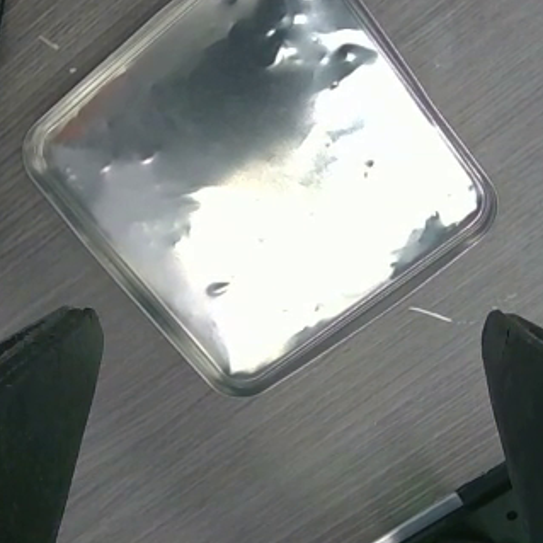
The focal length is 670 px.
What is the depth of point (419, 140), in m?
0.34
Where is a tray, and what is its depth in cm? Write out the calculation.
Pixel: (256, 165)
Opposite edges: (147, 26), (372, 315)
Span in the image = √((372 − 147)² + (315 − 26)²) = 366 px
True span ≈ 18.9 cm
Depth = focal length × true span / span in the image = 670 × 18.9 / 366 = 34.6 cm
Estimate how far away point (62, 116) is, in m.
0.34
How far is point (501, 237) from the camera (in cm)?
35.0
